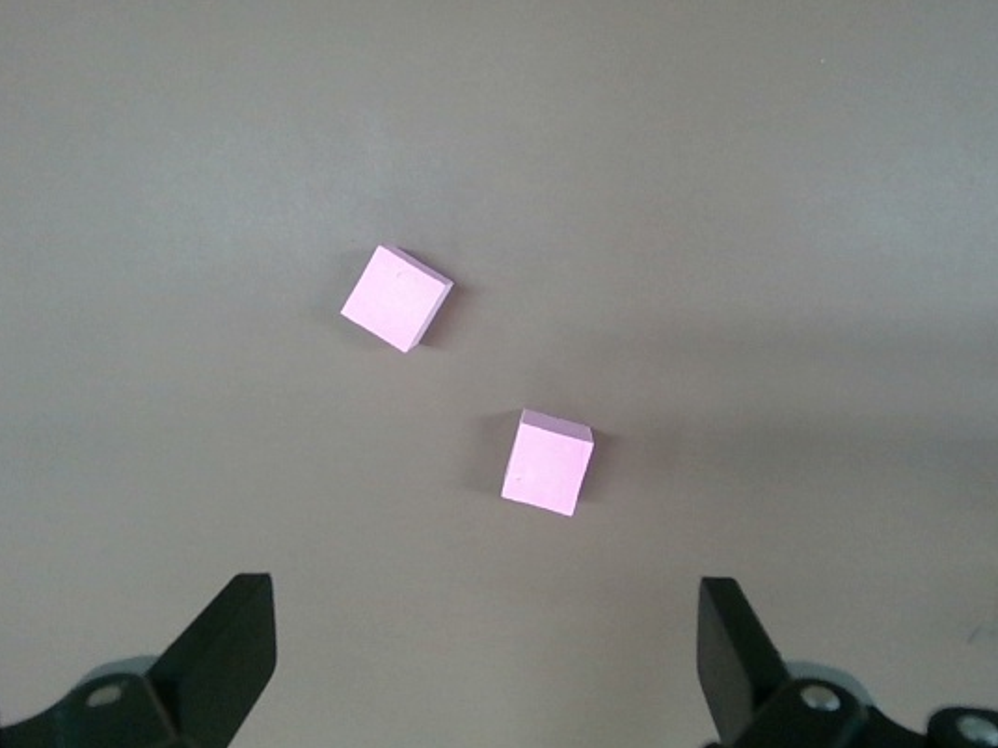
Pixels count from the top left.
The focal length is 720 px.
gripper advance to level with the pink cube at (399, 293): 0.41 meters
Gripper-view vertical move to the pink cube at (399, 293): up
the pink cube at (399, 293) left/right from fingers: left 0.09 meters
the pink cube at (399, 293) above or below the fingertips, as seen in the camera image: above
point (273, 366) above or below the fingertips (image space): above
